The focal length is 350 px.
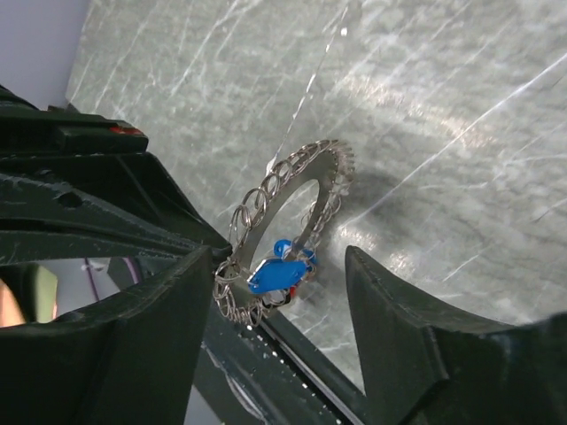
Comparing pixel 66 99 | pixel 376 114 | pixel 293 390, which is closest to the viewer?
pixel 376 114

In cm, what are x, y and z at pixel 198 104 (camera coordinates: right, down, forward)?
(-11.1, -12.7, 41.8)

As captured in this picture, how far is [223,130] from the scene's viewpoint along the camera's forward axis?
1.287ft

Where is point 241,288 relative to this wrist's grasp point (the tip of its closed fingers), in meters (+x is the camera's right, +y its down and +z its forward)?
(-0.024, 0.028, 0.059)

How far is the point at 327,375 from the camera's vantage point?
314 millimetres

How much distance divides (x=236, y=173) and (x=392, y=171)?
172mm

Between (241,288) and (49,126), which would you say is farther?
(241,288)

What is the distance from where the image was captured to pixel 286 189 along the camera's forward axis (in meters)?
0.194

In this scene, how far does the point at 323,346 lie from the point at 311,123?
20.4cm

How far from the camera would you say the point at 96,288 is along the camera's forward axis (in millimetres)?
544

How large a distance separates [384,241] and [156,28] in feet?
1.384

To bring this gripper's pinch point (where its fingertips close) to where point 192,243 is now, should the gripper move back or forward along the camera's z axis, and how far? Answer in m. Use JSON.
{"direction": "forward", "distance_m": 0.031}

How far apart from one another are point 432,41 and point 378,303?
0.811 feet

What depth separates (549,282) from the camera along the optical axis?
0.719 ft

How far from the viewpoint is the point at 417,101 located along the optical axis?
269 mm

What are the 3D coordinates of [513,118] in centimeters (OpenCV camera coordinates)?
(15.0, -6.2, 23.2)

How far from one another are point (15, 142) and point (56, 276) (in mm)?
582

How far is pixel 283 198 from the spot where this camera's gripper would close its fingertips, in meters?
0.053

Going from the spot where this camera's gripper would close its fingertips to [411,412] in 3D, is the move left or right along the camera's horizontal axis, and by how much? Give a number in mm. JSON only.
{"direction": "right", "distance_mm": 31}

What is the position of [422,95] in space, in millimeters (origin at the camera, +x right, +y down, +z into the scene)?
(102, -89, 267)

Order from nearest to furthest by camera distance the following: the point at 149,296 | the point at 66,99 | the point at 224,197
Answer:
the point at 149,296 → the point at 224,197 → the point at 66,99

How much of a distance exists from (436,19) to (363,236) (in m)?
0.177

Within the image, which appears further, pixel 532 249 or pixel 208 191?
pixel 208 191

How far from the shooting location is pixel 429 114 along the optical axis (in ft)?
0.865

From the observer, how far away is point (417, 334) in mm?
61

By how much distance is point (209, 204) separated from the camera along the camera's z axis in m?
0.403

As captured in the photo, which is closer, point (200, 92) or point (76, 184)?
point (76, 184)
